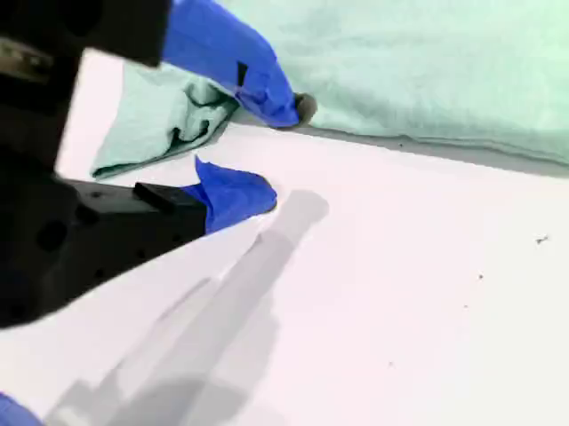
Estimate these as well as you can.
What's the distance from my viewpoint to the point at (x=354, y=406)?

about 3.0 in

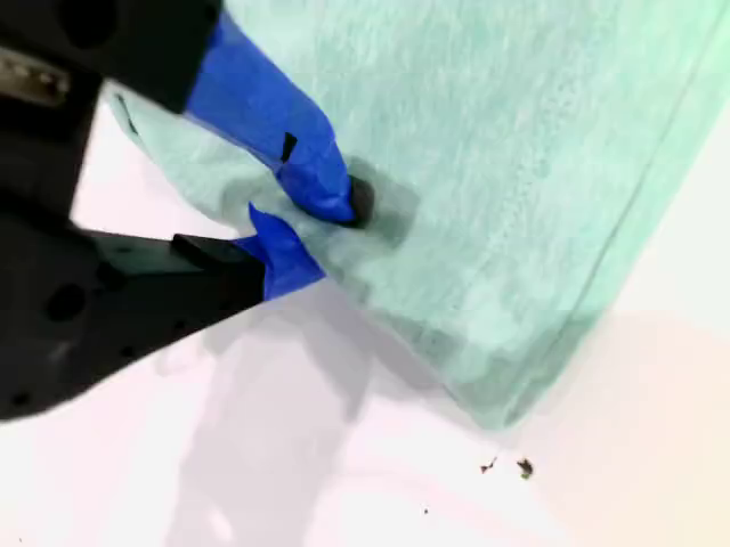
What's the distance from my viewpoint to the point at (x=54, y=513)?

about 6.3 in

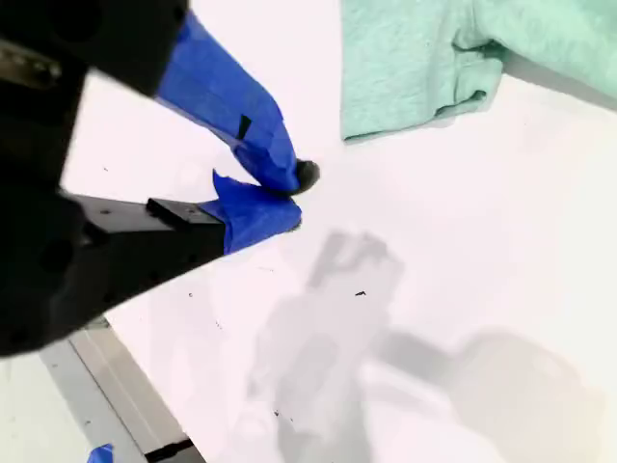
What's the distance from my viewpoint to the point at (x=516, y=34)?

about 4.6 in

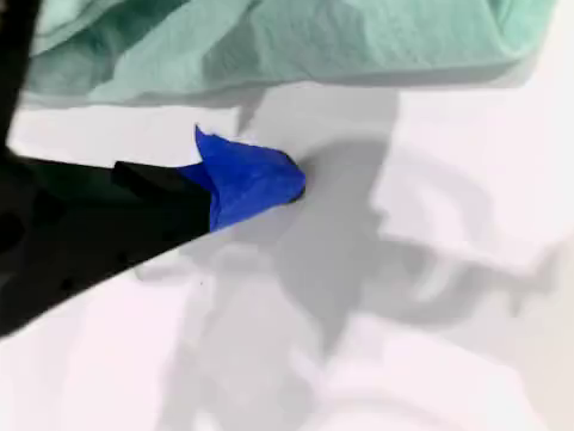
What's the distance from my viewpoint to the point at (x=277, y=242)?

about 3.9 in

